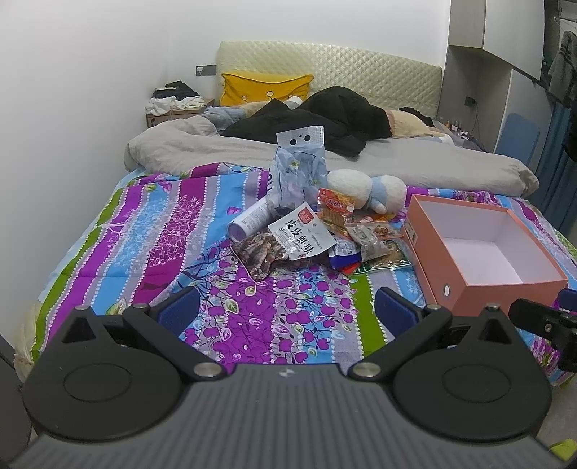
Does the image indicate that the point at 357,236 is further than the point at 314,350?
Yes

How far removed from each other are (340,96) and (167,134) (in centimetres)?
71.1

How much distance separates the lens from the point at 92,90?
927 millimetres

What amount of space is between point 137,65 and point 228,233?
151.2 cm

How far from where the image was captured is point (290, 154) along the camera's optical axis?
0.693m

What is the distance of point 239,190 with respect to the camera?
27.84 inches

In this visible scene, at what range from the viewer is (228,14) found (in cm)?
154.9

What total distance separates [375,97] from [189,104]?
1376 mm

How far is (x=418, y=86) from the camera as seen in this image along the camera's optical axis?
69.57 inches

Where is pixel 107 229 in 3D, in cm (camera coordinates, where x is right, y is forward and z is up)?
(-45.8, 57.4, -0.6)

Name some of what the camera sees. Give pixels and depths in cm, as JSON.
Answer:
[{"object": "yellow pillow", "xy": [263, 86], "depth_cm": 169.0}, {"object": "grey duvet", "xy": [432, 162], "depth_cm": 90.8}, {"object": "white shrimp-snack bag", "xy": [301, 235], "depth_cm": 55.1}, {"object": "white tube", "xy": [250, 220], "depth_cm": 57.4}, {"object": "orange packet", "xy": [333, 209], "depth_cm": 61.8}, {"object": "tall pale blue bag", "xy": [299, 169], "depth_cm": 69.4}]

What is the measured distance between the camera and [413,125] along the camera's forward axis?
1.259 meters

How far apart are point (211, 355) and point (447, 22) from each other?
2.624 meters

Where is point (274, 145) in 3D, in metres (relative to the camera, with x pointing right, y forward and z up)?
(-0.046, 0.904, 0.279)

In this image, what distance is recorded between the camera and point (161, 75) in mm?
1660

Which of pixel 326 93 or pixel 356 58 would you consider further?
pixel 356 58

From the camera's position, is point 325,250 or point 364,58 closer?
point 325,250

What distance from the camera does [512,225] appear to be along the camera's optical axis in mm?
540
